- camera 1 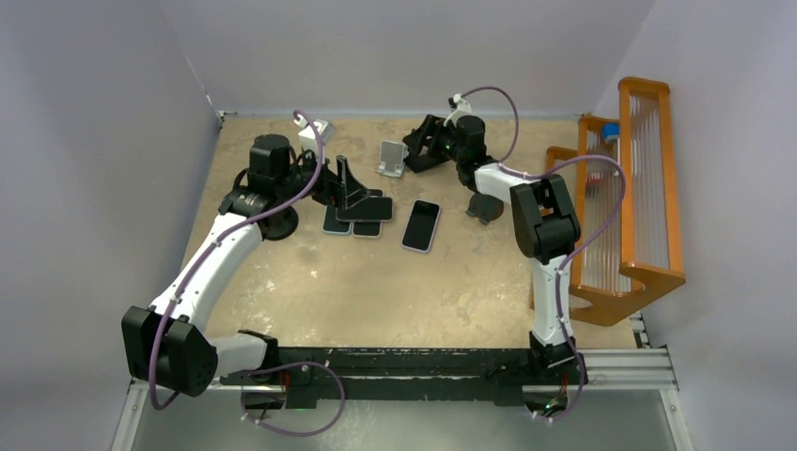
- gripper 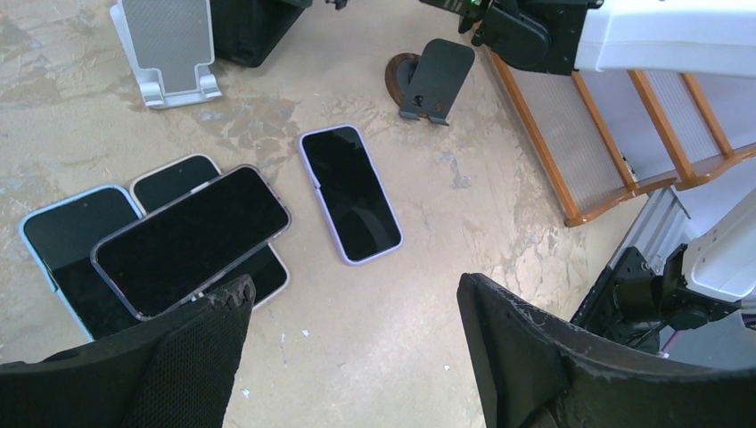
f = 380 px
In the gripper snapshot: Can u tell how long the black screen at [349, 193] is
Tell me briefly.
The physical length of the black screen at [349, 193] comes to roughly 15.2 centimeters.
